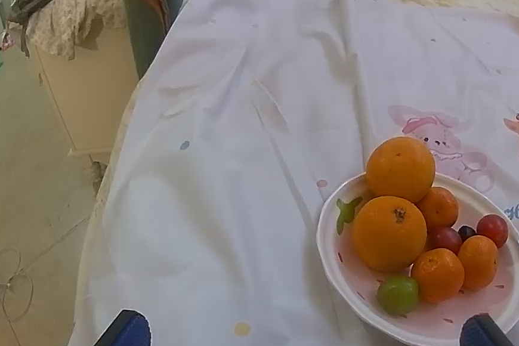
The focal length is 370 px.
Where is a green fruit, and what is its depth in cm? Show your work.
Pixel: (399, 292)
Edge pixels: (397, 275), (397, 315)
Apparent size = 315 - 275 = 40 px
Actual size: about 3.0 cm
Depth = focal length * actual size / apparent size = 370 * 3.0 / 40 = 27.8 cm
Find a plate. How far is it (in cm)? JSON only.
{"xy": [432, 327], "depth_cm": 26.7}
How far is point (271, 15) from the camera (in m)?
0.592
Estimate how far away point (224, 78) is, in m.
0.427
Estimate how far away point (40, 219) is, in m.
0.895
